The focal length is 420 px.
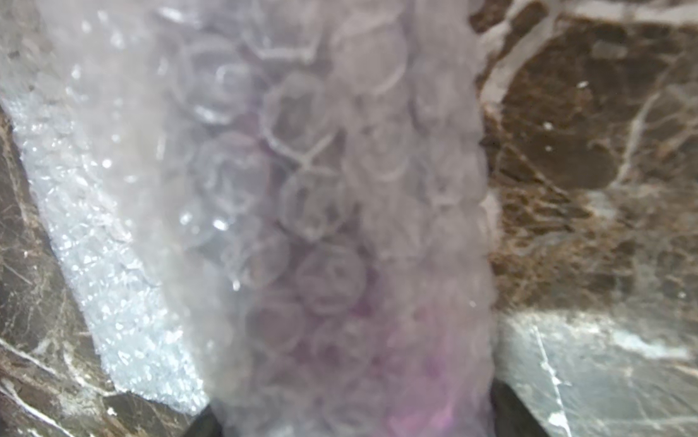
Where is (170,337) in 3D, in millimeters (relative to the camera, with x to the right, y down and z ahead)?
(-68, 41, 171)

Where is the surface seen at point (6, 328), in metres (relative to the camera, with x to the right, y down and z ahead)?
(-0.172, 0.050, 0.227)

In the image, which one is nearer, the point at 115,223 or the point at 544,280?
the point at 544,280

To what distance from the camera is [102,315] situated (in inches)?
7.21

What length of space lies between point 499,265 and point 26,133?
0.167 m

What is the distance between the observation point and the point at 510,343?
4.57 inches

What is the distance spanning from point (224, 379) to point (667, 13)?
102 mm

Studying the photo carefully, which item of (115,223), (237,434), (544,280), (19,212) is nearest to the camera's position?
(237,434)

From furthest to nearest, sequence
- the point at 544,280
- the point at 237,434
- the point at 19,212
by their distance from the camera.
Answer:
the point at 19,212 → the point at 544,280 → the point at 237,434

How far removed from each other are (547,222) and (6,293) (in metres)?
0.240

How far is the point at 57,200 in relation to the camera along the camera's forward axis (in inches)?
6.47

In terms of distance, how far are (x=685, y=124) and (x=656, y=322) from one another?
44 mm

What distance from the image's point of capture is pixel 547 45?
0.083 meters

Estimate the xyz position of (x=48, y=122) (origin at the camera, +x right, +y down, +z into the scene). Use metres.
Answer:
(-0.105, -0.032, 0.149)

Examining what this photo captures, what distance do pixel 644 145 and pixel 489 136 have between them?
31 millimetres

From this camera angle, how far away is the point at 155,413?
0.664 feet

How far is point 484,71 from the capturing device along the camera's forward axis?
0.089m

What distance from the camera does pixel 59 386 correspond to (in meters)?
0.229

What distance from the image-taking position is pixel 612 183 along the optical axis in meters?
0.089

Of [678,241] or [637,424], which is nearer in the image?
[678,241]

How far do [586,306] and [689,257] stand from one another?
24mm

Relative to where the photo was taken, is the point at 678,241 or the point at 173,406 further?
the point at 173,406

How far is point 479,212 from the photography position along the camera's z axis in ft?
0.337
